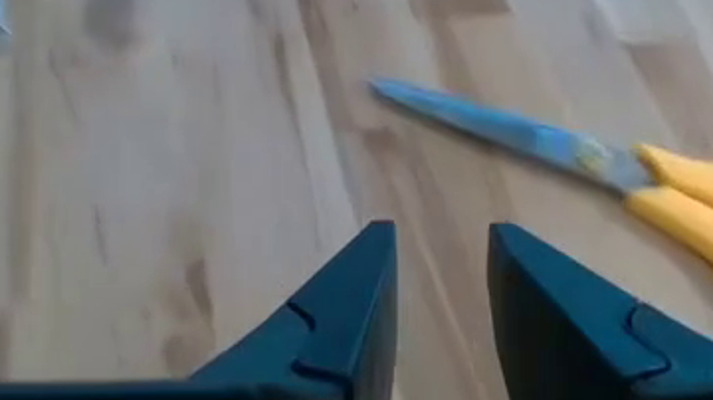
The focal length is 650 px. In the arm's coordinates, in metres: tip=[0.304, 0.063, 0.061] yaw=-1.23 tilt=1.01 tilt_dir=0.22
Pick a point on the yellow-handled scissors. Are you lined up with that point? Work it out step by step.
Yellow-handled scissors: pixel (702, 199)
Where the gripper would land if lowered vertically: (377, 375)
Gap right in the image ≈ 0.112 m
Gap up in the image ≈ 0.065 m
Image right, in the arm's axes = (cos(yaw), sin(yaw)) = (cos(-1.23), sin(-1.23)) = (0.334, -0.942)
Image up, in the arm's axes = (-sin(yaw), cos(yaw)) = (0.942, 0.334)
Move = gap right × image right + gap up × image up = 0.112 × (0.334, -0.942) + 0.065 × (0.942, 0.334) = (0.099, -0.084) m
Goal = tip + move = (0.304, 0.063) + (0.099, -0.084) = (0.403, -0.021) m
Distance to move = √(0.099² + (-0.084)²) = 0.130 m
Lined up (within 0.02 m)? 0.130 ≥ 0.02, so no
